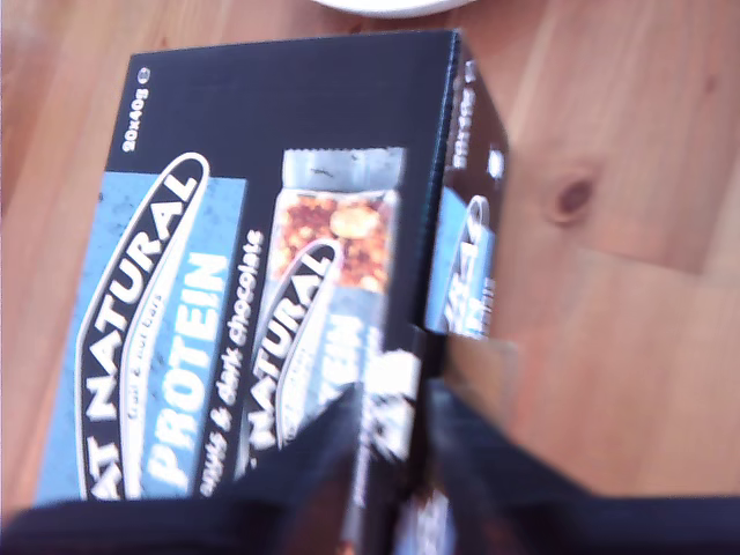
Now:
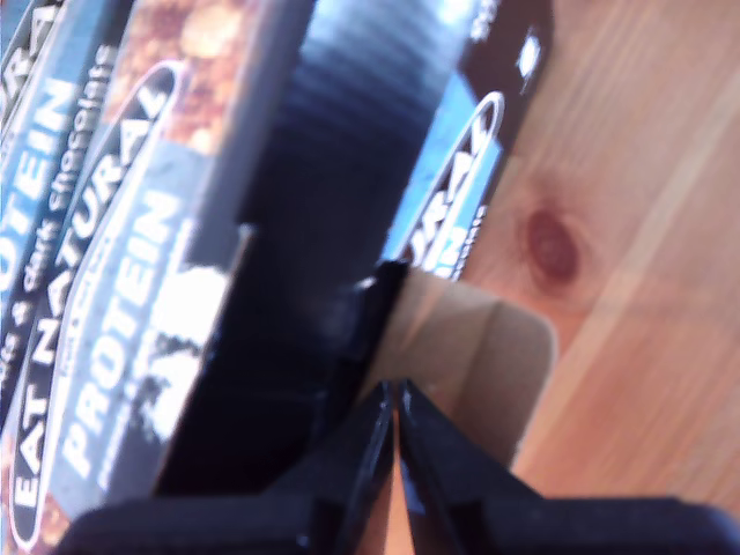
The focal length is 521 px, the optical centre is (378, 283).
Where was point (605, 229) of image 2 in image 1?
hidden
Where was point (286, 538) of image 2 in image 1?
on the gripper
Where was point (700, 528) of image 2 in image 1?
on the gripper
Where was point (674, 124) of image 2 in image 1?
hidden
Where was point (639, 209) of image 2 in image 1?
hidden
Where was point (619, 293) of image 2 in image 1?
hidden
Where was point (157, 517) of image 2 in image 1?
on the gripper
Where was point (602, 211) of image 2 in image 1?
hidden
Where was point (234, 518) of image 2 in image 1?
on the gripper
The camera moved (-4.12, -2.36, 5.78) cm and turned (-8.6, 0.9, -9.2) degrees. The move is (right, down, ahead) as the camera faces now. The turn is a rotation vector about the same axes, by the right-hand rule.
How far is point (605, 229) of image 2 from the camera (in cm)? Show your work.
Same point in image 1: hidden, so can't triangulate
Estimated depth ≈ 17.9 cm
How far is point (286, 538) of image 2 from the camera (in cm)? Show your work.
Same point in image 1: it moves with the camera, so can't triangulate
Estimated depth ≈ 5.3 cm
